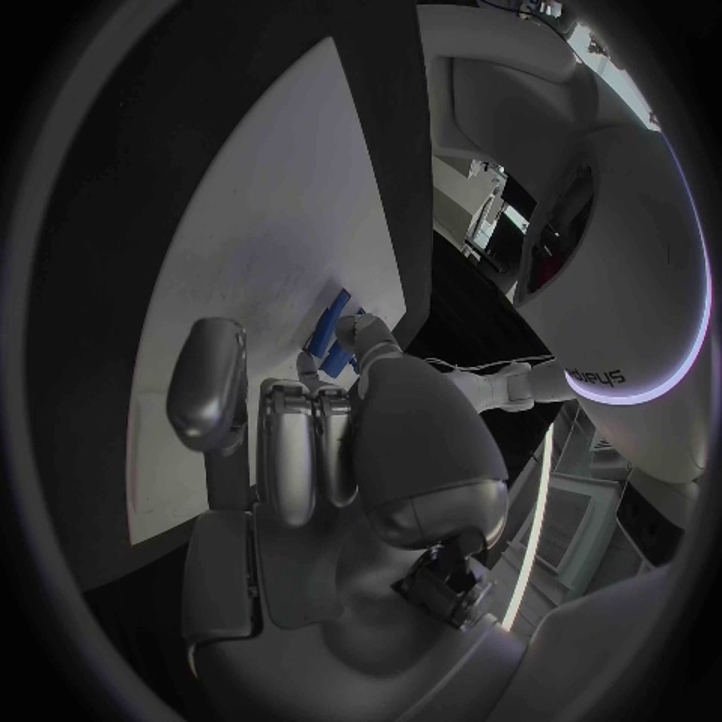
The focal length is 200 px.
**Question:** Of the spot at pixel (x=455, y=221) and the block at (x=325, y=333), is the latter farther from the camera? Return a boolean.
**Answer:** False

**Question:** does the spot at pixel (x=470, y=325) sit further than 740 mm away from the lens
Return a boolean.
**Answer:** True

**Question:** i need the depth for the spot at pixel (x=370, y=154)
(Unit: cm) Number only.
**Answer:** 10.7

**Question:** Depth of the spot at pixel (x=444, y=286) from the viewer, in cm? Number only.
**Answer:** 134.3

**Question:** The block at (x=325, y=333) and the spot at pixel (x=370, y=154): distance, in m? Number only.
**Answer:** 0.112

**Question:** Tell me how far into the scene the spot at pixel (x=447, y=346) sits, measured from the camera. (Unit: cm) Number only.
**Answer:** 126.6

